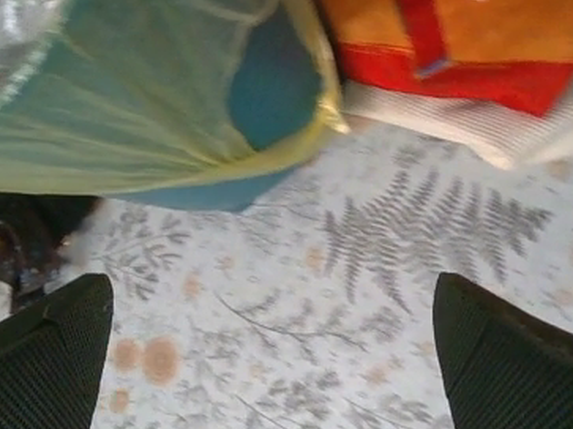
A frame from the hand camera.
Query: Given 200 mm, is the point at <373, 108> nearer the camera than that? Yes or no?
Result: No.
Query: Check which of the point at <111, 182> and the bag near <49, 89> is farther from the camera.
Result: The point at <111, 182>.
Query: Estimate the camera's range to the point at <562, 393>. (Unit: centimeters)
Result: Around 8 cm.
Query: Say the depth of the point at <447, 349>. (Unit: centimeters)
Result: Around 14 cm.
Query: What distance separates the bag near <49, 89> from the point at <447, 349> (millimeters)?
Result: Around 185 mm.
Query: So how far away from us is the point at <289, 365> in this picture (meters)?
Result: Around 0.45 m.
